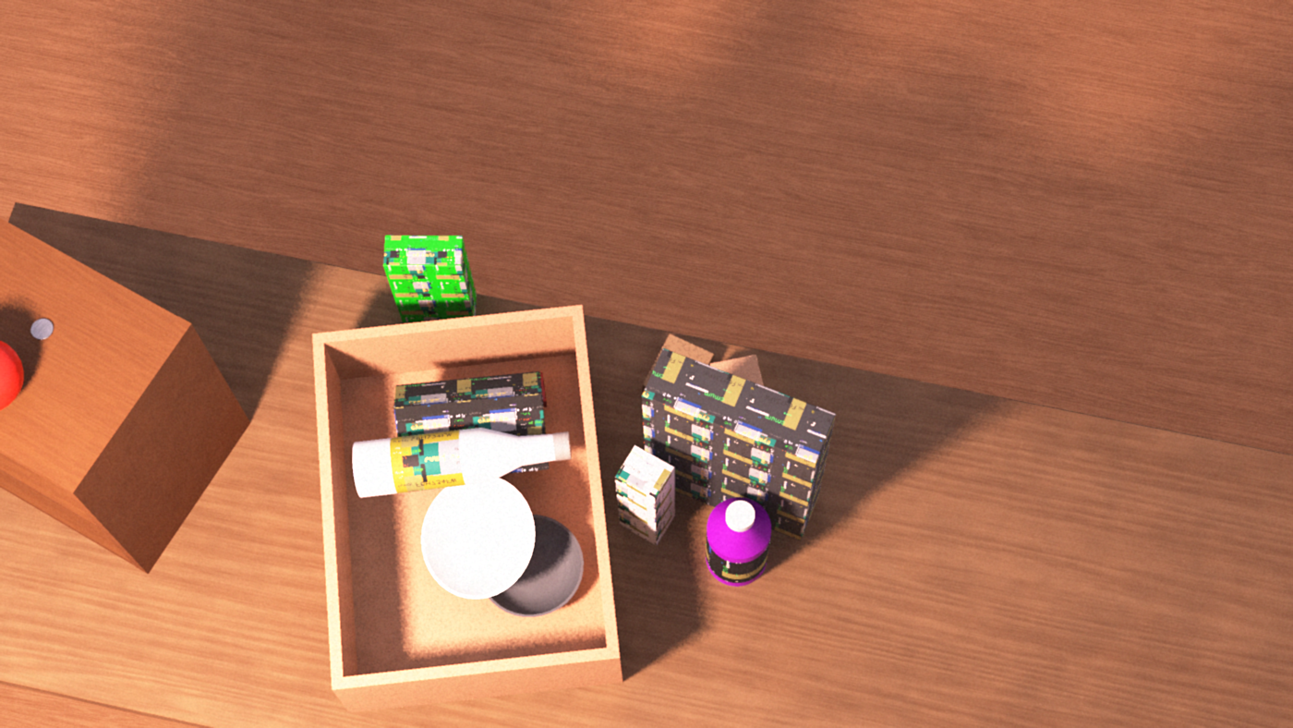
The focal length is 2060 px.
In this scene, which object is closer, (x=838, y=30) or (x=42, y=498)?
(x=42, y=498)

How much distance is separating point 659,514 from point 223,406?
19.55 inches

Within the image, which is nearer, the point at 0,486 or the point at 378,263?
the point at 0,486

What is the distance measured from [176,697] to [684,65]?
60.56 inches

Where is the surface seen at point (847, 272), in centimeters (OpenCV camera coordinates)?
(31.8, -14.6, 325.4)

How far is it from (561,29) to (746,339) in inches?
24.86

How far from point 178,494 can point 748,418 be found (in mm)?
660

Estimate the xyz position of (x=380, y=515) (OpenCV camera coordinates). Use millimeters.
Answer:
(-301, 170, 2320)

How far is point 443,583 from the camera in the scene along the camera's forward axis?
224.3cm

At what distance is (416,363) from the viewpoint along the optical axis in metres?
2.36

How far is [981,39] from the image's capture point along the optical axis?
11.154 ft

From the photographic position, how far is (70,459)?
2.03 meters

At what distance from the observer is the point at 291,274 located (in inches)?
95.71

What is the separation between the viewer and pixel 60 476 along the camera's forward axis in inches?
79.72

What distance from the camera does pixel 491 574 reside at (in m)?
2.25

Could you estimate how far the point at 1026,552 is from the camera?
7.532 feet
